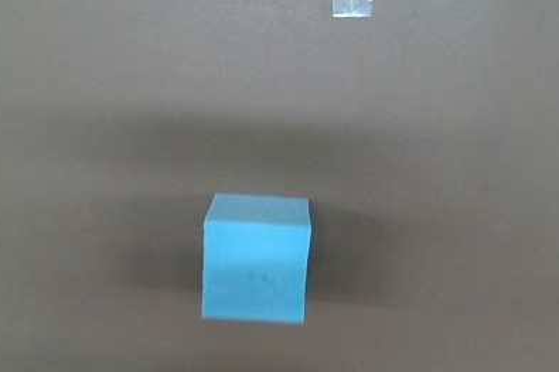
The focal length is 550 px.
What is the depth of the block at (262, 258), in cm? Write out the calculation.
Real size ≈ 5.8 cm
Edges: (203, 255), (308, 261)
Size in pixels = sqrt((308 - 203)^2 + (261 - 255)^2) = 105 px
Depth = focal length * real size / size in pixels = 550 * 5.8 / 105 = 30.4 cm
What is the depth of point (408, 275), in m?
0.367
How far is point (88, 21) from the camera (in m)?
0.328
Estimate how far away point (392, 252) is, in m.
0.363
